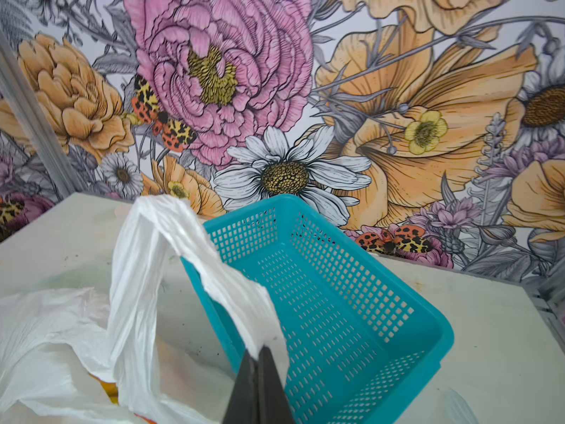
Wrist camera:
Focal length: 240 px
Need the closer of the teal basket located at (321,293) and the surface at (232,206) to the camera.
the teal basket located at (321,293)
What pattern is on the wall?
It has large illustrated flowers with leaves and spotted insects.
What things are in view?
Basket, white plastic bag, table, floral wall, dark gripper
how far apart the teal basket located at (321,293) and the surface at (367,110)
about 312 millimetres
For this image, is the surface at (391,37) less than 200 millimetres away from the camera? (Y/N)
N
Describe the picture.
A dark gripper holds up part of a white plastic bag beside an empty teal basket on a pale table, in front of a wall with a large floral design.
